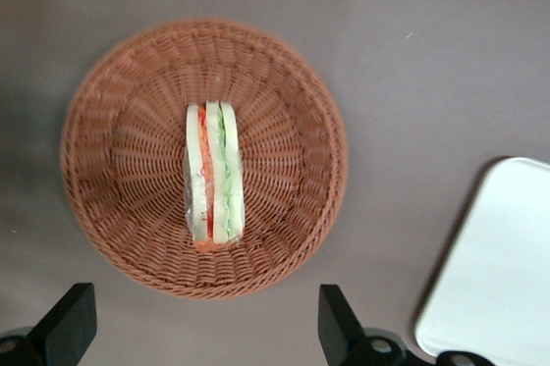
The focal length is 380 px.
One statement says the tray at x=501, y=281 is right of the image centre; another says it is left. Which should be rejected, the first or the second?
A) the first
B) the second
B) the second
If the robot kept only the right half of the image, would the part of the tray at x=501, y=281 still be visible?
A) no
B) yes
B) yes
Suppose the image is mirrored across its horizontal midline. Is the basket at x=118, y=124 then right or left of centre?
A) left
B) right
A) left
